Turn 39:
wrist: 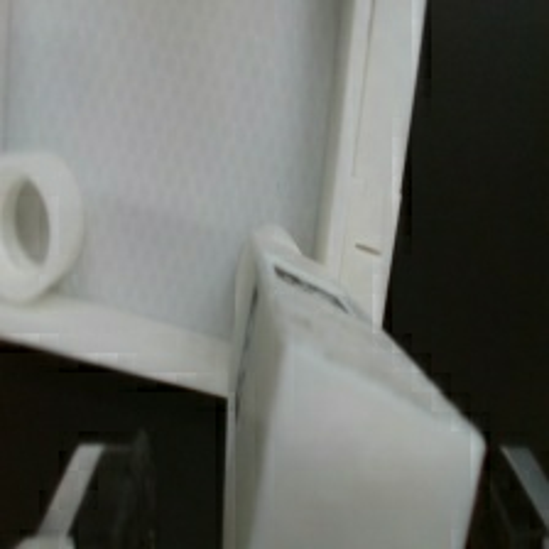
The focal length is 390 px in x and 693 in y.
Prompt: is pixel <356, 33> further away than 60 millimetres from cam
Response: yes

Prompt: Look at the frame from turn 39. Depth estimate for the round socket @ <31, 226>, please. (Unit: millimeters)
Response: 175 millimetres

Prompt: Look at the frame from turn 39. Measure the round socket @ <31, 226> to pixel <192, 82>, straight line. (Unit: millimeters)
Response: 82 millimetres

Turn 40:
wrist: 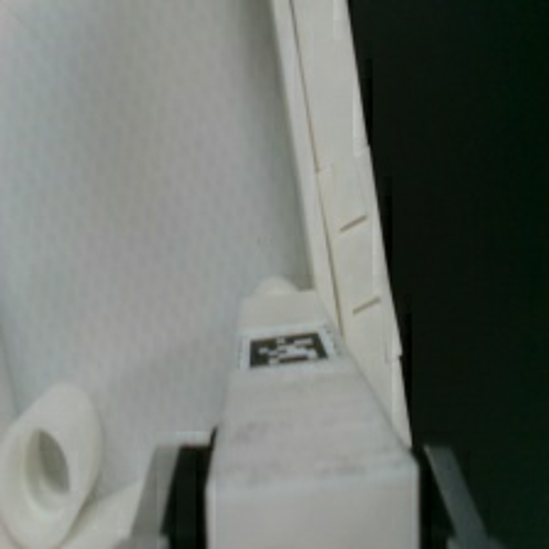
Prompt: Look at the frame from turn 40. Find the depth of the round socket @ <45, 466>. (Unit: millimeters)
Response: 182 millimetres

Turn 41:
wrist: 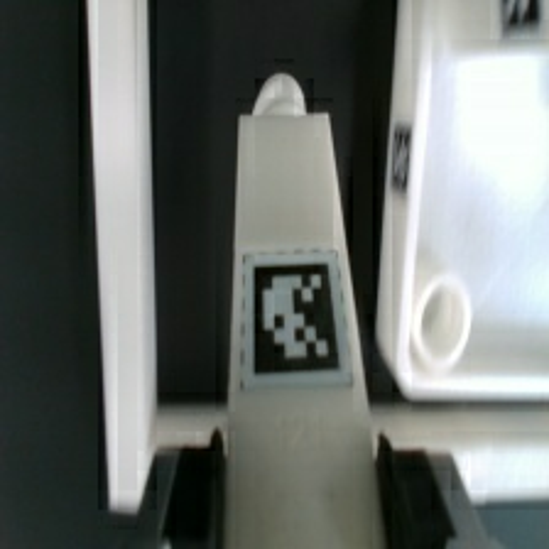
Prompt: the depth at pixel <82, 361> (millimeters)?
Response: 228 millimetres

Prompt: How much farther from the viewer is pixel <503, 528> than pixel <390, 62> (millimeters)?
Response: 56 millimetres

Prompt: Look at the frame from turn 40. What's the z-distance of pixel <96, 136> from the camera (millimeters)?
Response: 173 millimetres

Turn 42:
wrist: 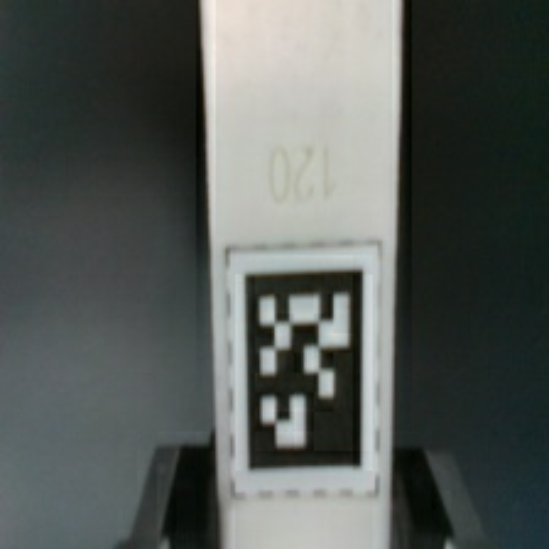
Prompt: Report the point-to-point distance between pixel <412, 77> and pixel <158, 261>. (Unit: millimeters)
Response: 73 millimetres

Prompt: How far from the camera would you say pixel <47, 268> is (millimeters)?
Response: 100 millimetres

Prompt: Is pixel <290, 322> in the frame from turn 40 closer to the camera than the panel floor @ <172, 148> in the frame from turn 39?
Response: yes

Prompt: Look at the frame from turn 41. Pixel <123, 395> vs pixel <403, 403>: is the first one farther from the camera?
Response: no

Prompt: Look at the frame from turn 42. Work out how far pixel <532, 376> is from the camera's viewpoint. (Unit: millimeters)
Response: 131 millimetres

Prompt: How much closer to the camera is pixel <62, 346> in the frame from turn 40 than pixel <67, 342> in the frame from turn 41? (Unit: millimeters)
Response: 47 millimetres

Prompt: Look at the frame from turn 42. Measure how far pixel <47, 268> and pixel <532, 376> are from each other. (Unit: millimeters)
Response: 150 millimetres

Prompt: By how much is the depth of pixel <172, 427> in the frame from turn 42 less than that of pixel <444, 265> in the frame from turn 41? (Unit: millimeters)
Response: 125 millimetres

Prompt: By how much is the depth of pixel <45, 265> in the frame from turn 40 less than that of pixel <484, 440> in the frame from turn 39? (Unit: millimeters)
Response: 32 millimetres

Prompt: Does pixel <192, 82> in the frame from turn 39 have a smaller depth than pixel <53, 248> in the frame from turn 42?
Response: no

